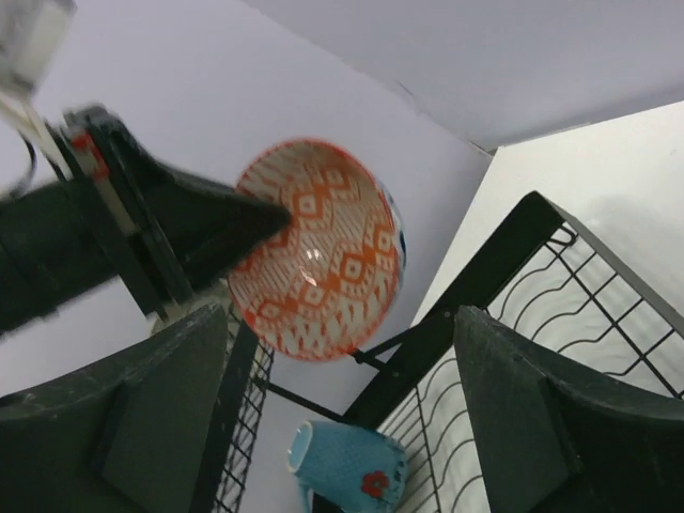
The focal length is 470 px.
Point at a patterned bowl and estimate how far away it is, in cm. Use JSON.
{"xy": [314, 283], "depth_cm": 29.5}
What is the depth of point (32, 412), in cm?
6.2
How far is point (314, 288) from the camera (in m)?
0.293
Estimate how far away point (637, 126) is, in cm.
44.4
